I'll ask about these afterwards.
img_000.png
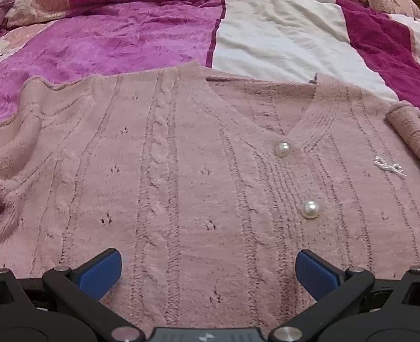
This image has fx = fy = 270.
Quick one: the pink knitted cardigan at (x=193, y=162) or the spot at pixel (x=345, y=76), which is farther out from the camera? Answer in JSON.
{"answer": "spot at pixel (x=345, y=76)"}
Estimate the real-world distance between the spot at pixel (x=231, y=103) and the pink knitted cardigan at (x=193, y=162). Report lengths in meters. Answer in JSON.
{"answer_m": 0.10}
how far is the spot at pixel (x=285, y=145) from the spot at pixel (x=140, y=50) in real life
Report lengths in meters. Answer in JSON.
{"answer_m": 0.28}
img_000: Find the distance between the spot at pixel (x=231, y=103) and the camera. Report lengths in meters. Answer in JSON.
{"answer_m": 0.29}
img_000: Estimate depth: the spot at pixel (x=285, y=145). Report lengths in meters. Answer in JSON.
{"answer_m": 0.23}
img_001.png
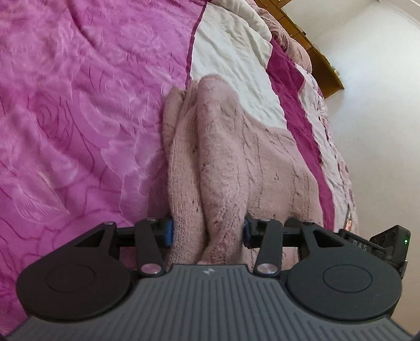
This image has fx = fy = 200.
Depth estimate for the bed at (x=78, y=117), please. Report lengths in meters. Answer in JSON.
{"answer_m": 0.13}
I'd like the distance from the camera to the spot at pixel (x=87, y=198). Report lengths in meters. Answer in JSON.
{"answer_m": 0.12}
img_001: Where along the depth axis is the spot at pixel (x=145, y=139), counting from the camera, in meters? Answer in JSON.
{"answer_m": 0.17}
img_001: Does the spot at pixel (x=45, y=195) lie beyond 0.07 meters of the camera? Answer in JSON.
{"answer": true}
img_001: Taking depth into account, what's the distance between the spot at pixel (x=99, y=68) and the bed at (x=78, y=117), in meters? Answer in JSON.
{"answer_m": 0.07}
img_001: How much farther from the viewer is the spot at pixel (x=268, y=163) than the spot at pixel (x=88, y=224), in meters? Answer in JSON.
{"answer_m": 0.10}
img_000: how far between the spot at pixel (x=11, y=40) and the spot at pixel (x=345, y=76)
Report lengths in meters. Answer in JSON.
{"answer_m": 0.71}
